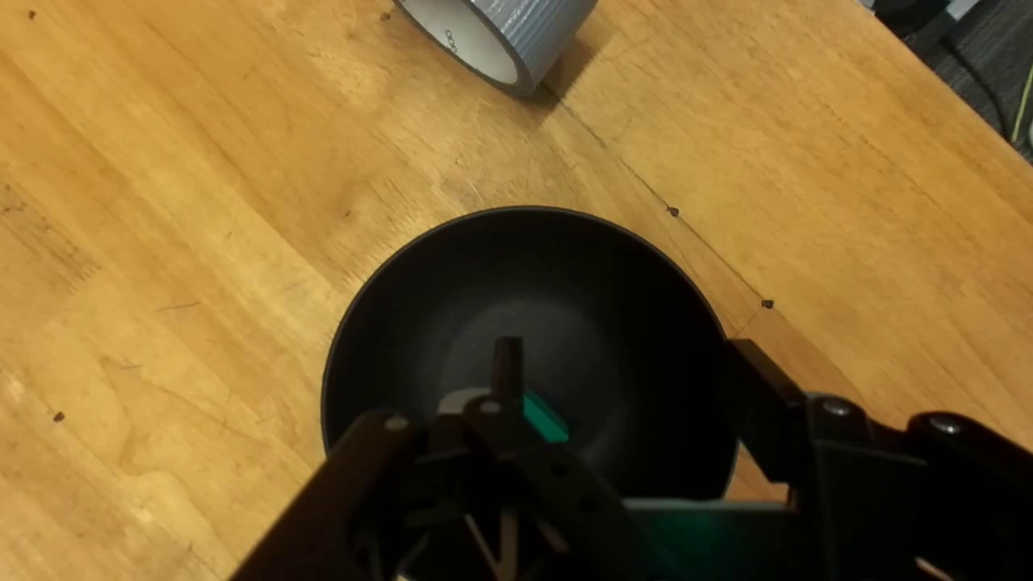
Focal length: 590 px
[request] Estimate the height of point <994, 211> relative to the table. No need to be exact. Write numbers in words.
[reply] zero centimetres
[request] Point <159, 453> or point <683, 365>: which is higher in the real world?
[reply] point <683, 365>
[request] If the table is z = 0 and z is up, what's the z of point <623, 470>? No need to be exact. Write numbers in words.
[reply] two centimetres
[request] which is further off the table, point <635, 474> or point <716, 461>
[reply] point <716, 461>
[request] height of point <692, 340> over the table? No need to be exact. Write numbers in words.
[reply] four centimetres
